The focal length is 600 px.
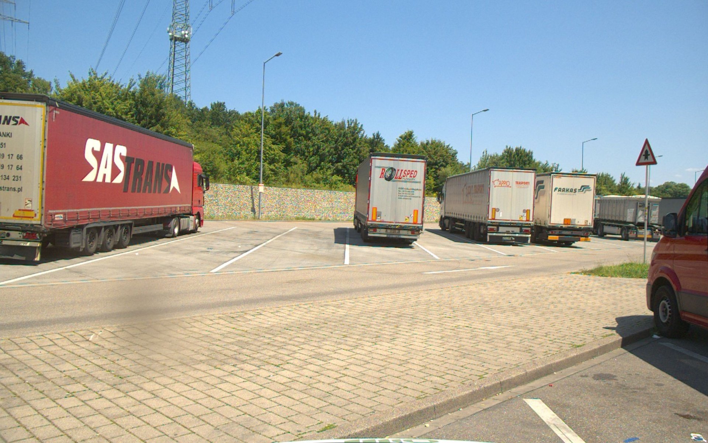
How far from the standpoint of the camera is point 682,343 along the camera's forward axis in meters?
7.65

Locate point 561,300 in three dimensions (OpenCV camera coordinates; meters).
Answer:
(3.48, 1.36, 10.30)

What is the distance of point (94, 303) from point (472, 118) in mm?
63188

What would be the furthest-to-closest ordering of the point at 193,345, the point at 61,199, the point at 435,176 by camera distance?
the point at 435,176 → the point at 61,199 → the point at 193,345

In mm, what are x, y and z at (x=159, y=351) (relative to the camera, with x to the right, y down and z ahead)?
(-2012, 1278, 5992)

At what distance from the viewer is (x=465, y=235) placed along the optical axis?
129 feet

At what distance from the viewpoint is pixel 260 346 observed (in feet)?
21.3

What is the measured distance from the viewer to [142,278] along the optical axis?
13818 mm

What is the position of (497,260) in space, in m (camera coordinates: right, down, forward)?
(5.09, 1.48, 21.98)

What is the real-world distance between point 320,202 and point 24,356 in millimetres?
47913

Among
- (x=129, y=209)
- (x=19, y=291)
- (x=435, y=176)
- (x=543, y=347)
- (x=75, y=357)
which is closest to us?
(x=75, y=357)

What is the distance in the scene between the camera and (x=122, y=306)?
932 centimetres

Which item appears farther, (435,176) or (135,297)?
(435,176)

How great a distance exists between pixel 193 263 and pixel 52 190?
4.14 meters

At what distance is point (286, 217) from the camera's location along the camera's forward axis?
5032 cm

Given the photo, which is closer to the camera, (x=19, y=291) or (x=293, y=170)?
(x=19, y=291)

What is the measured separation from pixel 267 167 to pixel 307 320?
45.8m

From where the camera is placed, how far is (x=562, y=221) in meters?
33.1

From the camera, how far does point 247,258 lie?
756 inches

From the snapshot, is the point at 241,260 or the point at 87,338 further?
the point at 241,260

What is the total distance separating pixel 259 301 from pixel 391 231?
17184mm

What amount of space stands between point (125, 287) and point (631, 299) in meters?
9.68

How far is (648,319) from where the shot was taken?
8.74 metres
